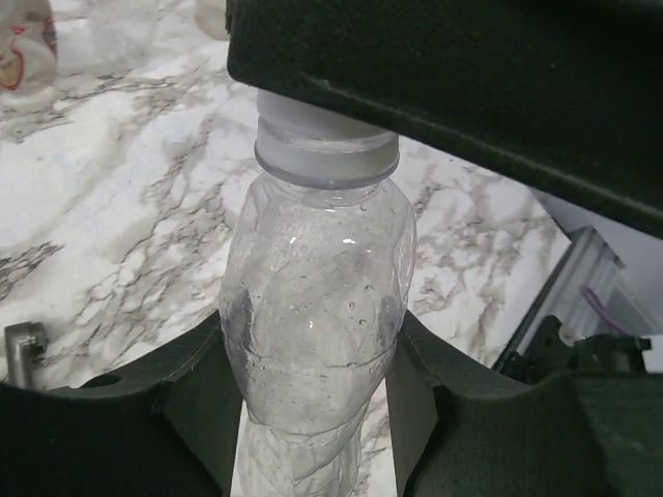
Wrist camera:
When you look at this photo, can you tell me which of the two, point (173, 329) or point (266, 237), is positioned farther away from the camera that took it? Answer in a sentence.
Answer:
Of point (173, 329) and point (266, 237), the more remote from the camera is point (173, 329).
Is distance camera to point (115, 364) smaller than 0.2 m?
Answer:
no
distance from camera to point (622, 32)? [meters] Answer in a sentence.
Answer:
The distance between the lens and point (622, 32) is 0.051 m.
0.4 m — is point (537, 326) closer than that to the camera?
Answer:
no
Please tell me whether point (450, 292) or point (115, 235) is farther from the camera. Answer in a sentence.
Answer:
Between point (450, 292) and point (115, 235), the one lying at greater depth is point (450, 292).
